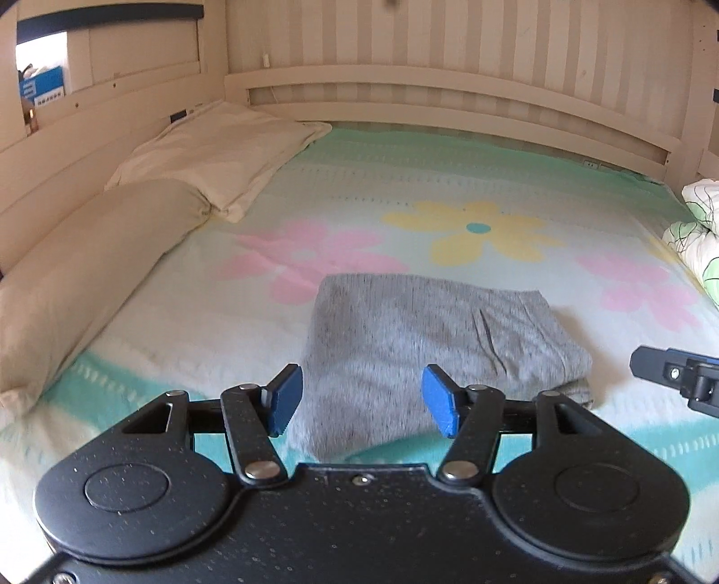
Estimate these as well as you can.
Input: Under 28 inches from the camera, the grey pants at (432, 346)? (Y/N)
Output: Y
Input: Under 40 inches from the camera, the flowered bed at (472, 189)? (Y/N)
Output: Y
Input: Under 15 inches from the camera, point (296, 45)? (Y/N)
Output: N
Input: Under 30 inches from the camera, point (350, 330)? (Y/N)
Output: Y
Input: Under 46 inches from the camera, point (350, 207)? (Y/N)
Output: Y
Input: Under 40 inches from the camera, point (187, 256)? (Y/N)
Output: Y
